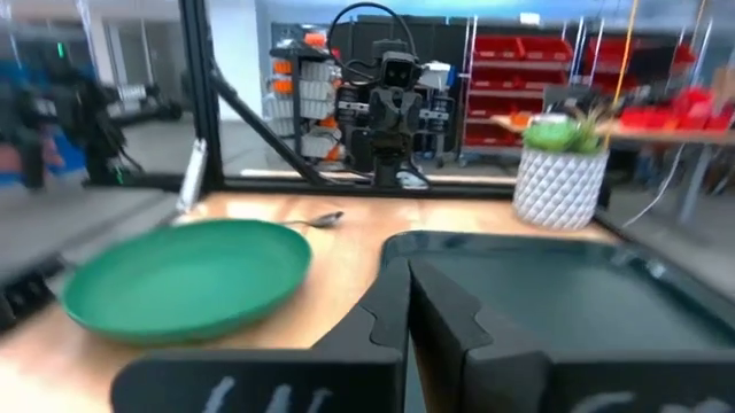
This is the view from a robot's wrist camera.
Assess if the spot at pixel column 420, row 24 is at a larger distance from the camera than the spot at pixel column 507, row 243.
yep
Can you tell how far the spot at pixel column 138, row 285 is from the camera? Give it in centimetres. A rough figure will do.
Looks like 41 cm.
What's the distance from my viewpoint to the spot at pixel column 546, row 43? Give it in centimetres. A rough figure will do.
The depth is 346 cm.
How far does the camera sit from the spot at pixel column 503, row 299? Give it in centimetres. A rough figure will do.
The depth is 41 cm.
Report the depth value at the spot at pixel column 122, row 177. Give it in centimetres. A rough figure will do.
The camera is 77 cm from the spot at pixel column 122, row 177.
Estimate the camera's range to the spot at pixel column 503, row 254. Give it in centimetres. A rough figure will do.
About 52 cm.
